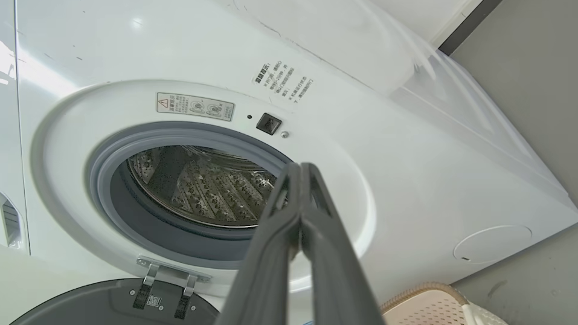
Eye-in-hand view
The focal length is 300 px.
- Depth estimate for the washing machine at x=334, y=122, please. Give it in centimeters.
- The washing machine at x=334, y=122 is at a depth of 30.4 centimetres.
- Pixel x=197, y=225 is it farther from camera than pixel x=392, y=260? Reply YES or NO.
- YES
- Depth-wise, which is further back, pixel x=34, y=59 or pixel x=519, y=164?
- Of pixel x=34, y=59 and pixel x=519, y=164, the more remote from the camera is pixel x=519, y=164.
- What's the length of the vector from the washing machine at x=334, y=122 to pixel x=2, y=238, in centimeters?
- Between the washing machine at x=334, y=122 and pixel x=2, y=238, the distance is 62.7 centimetres.
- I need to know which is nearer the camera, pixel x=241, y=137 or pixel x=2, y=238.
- Comparing pixel x=241, y=137 with pixel x=2, y=238, the nearer to the camera is pixel x=241, y=137.
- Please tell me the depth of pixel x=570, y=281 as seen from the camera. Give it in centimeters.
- Along the camera's viewing axis, pixel x=570, y=281 is 41.1 centimetres out.
